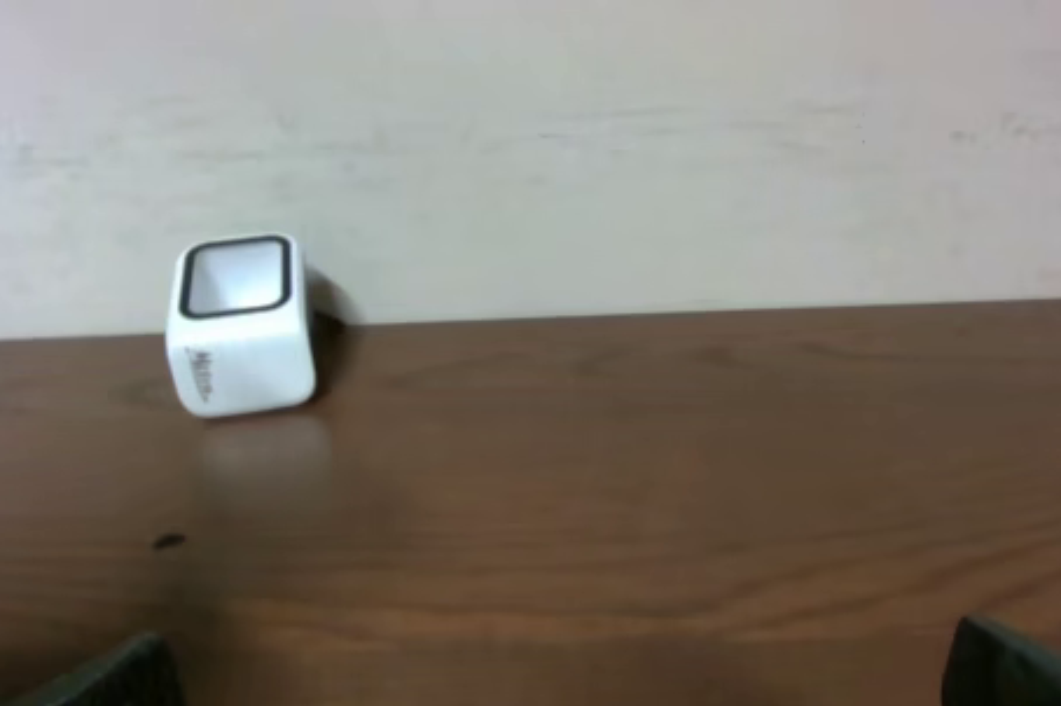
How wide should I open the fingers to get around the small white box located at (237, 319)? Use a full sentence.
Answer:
The breadth of the small white box located at (237, 319) is about 8.6cm.
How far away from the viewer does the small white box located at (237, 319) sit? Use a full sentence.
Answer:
The camera sees the small white box located at (237, 319) at a depth of 47.1cm.
